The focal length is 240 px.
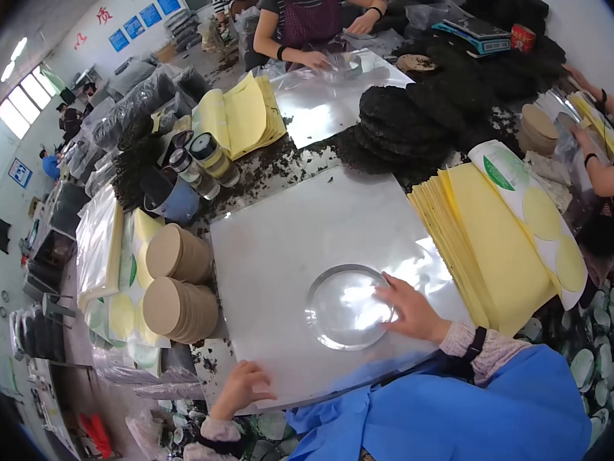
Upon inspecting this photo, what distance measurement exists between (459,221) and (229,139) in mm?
750

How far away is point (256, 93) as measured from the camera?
83.3 centimetres

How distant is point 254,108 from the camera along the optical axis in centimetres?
76.7

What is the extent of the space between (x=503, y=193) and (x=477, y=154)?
12.7cm

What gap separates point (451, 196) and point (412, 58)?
72.3cm

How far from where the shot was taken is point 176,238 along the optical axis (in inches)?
20.79

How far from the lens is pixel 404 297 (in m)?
0.39

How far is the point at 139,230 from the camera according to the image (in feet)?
2.16

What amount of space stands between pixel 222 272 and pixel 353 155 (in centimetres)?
45.5

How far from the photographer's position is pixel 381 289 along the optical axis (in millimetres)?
409

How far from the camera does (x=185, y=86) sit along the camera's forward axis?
1.40m

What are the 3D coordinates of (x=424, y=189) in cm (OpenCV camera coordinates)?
(26.7, -9.1, 48.3)

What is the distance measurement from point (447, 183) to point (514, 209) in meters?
0.20

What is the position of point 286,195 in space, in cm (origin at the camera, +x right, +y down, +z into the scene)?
(-5.5, -9.3, 62.1)

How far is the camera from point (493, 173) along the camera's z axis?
0.45 metres

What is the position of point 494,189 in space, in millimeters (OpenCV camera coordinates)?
(468, -96, 445)

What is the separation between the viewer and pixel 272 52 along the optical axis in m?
0.80

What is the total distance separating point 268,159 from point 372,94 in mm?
373
